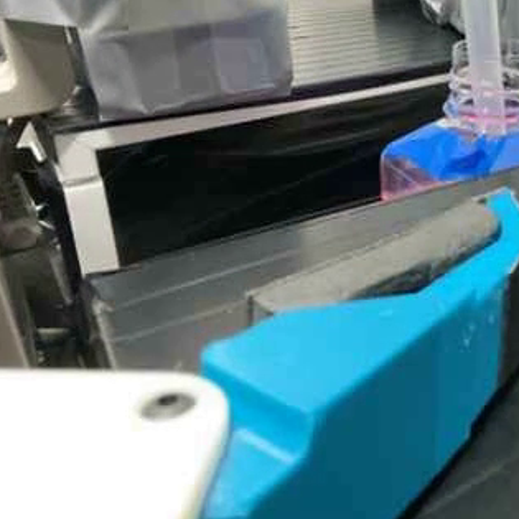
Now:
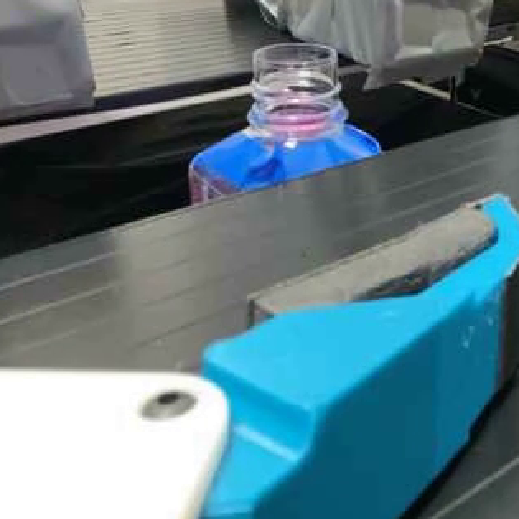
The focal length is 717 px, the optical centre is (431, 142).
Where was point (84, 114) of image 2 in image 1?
[281, 103]
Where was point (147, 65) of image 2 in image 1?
[326, 58]
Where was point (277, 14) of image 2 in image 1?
[440, 9]
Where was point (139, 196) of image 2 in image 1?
[290, 184]
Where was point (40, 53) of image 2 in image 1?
[249, 45]
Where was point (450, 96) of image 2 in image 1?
out of view
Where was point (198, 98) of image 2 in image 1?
[377, 90]
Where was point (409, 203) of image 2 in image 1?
out of view
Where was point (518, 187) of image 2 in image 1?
out of view
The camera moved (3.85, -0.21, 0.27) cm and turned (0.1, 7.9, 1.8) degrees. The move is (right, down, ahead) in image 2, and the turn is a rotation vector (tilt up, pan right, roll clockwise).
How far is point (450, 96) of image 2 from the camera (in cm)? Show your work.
Same point in image 1: out of view, so can't triangulate
Estimated depth ~ 94.2 cm
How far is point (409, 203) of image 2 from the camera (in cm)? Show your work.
Same point in image 1: out of view, so can't triangulate
Estimated depth ~ 24.3 cm
